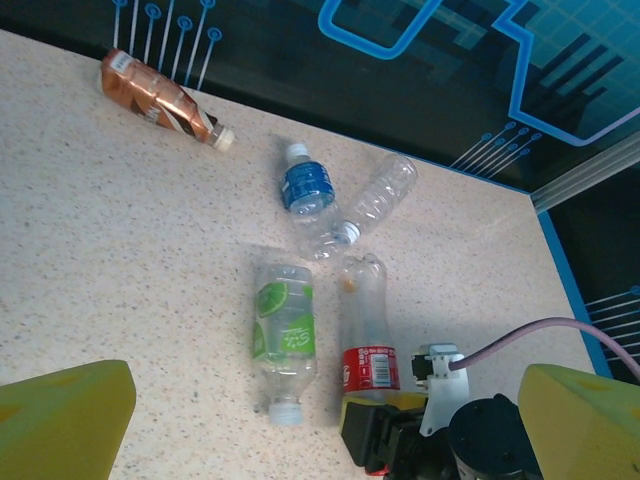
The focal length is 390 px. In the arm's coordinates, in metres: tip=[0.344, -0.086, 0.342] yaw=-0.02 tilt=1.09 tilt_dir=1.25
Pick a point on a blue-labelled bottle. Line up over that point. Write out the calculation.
Blue-labelled bottle: pixel (305, 188)
Spot straight below the gripper: (144, 445)
Gap right in the image ~ 0.117 m
Gap up in the image ~ 0.289 m
Image right, in the arm's axes = (cos(yaw), sin(yaw)) = (cos(-0.02), sin(-0.02)) = (1.000, -0.020)
Image up, in the arm's axes = (-sin(yaw), cos(yaw)) = (0.020, 1.000)
Move = gap right * image right + gap up * image up = 0.117 * (1.000, -0.020) + 0.289 * (0.020, 1.000) = (0.123, 0.287) m
Target = tip + move = (0.344, -0.086) + (0.123, 0.287) = (0.467, 0.201) m
Length of the move = sqrt(0.123**2 + 0.287**2) = 0.312 m
Lined up before moving (within 0.02 m)? 0.312 >= 0.02, so no
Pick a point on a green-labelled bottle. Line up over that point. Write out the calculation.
Green-labelled bottle: pixel (283, 326)
Spot straight below the gripper: (144, 445)
Gap right in the image ~ 0.101 m
Gap up in the image ~ 0.109 m
Image right, in the arm's axes = (cos(yaw), sin(yaw)) = (cos(-0.02), sin(-0.02)) = (1.000, -0.020)
Image up, in the arm's axes = (-sin(yaw), cos(yaw)) = (0.020, 1.000)
Move = gap right * image right + gap up * image up = 0.101 * (1.000, -0.020) + 0.109 * (0.020, 1.000) = (0.103, 0.107) m
Target = tip + move = (0.344, -0.086) + (0.103, 0.107) = (0.447, 0.021) m
Length of the move = sqrt(0.103**2 + 0.107**2) = 0.149 m
Lined up before moving (within 0.02 m)? 0.149 >= 0.02, so no
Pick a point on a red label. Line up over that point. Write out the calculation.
Red label: pixel (369, 352)
Spot straight below the gripper: (144, 445)
Gap right in the image ~ 0.202 m
Gap up in the image ~ 0.096 m
Image right, in the arm's axes = (cos(yaw), sin(yaw)) = (cos(-0.02), sin(-0.02)) = (1.000, -0.020)
Image up, in the arm's axes = (-sin(yaw), cos(yaw)) = (0.020, 1.000)
Move = gap right * image right + gap up * image up = 0.202 * (1.000, -0.020) + 0.096 * (0.020, 1.000) = (0.204, 0.092) m
Target = tip + move = (0.344, -0.086) + (0.204, 0.092) = (0.548, 0.006) m
Length of the move = sqrt(0.204**2 + 0.092**2) = 0.224 m
Lined up before moving (within 0.02 m)? 0.224 >= 0.02, so no
